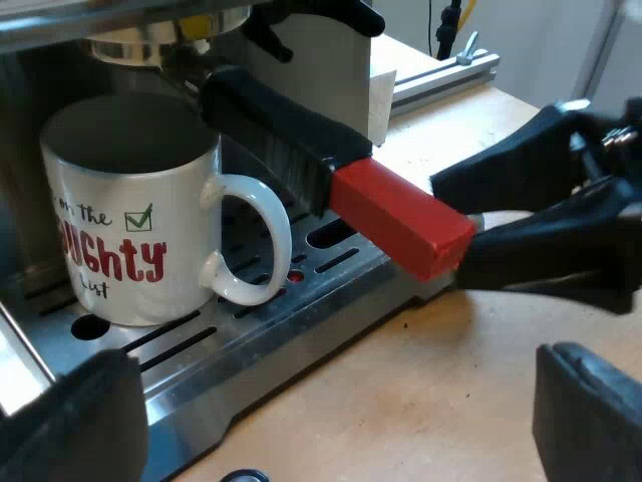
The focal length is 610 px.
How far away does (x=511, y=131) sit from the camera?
66.0 centimetres

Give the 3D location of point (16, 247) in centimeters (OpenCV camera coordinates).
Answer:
(-16.6, -0.5, 32.6)

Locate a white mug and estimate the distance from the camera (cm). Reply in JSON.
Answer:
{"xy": [130, 221], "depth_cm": 27.4}

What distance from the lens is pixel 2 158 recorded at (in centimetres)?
29.4

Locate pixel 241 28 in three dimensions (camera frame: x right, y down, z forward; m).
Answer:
(-0.045, -0.117, 0.314)

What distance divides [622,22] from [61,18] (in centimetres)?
137.0

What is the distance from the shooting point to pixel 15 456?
0.080 meters

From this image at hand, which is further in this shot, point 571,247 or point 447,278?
point 447,278

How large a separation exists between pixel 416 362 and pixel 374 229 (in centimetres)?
22.3

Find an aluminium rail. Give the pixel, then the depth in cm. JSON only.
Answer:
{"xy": [451, 75], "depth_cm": 68.9}

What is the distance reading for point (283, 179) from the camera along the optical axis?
8.46 inches

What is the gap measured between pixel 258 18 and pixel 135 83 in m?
0.070

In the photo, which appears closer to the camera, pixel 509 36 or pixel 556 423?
pixel 556 423

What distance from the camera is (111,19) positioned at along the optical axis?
188 mm

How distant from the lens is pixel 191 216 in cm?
29.0

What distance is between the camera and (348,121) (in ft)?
1.552

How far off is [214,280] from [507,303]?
0.230m

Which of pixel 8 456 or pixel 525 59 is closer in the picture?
pixel 8 456

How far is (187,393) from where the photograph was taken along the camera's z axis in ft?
0.974
